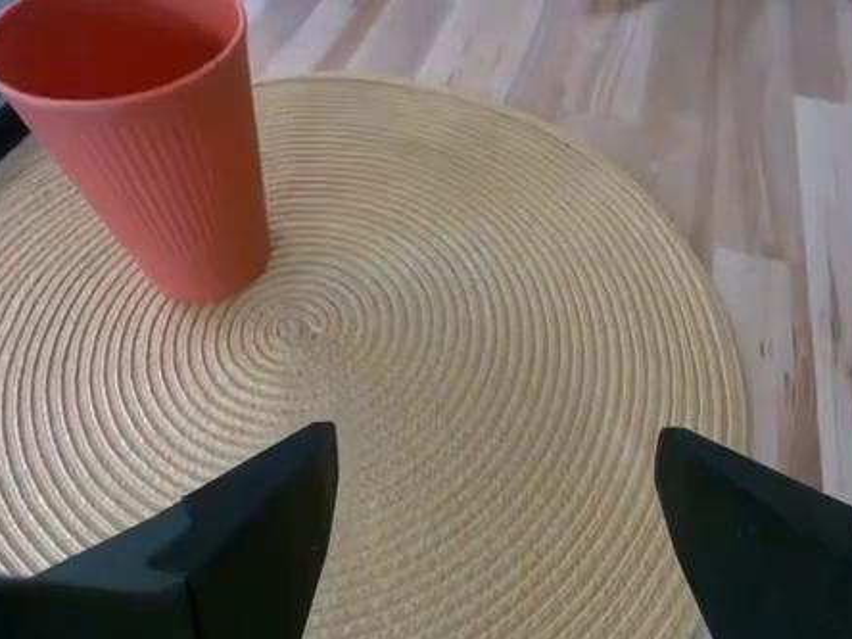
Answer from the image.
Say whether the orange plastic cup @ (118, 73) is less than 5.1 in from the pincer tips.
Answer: No
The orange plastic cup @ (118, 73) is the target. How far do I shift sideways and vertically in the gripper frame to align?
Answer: 5.4 in to the left and 2.9 in up
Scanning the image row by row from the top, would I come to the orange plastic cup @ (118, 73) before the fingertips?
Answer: Yes
